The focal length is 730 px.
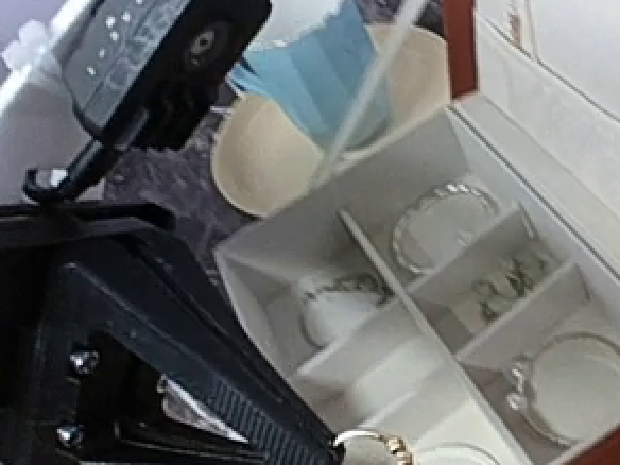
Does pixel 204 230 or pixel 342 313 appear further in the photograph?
pixel 204 230

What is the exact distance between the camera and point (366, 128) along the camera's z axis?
508 mm

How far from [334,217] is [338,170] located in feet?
0.104

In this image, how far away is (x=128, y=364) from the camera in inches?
7.22

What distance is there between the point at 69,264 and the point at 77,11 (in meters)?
0.059

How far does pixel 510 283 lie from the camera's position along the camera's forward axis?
0.390m

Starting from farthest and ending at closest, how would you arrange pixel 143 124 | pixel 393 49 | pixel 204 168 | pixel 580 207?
1. pixel 204 168
2. pixel 393 49
3. pixel 580 207
4. pixel 143 124

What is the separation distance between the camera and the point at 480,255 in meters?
0.389

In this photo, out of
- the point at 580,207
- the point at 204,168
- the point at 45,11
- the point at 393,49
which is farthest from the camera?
the point at 45,11

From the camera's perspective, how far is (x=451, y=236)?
1.422ft

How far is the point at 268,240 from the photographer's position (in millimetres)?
436

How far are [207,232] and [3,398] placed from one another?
1.240ft

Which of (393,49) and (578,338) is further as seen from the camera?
(393,49)

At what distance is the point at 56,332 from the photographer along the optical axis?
16.4 cm

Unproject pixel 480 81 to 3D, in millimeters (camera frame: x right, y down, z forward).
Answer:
(100, -88, 413)

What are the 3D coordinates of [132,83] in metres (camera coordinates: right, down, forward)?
(-0.040, -0.033, 0.158)

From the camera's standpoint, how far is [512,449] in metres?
0.304

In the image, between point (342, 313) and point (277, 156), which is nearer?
point (342, 313)

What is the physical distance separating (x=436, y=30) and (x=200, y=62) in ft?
1.471

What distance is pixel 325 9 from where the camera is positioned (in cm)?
49.3

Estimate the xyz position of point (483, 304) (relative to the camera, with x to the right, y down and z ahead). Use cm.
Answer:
(9.4, 4.0, 39.1)

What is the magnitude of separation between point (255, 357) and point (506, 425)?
20.6 cm

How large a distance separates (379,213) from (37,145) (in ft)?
0.980
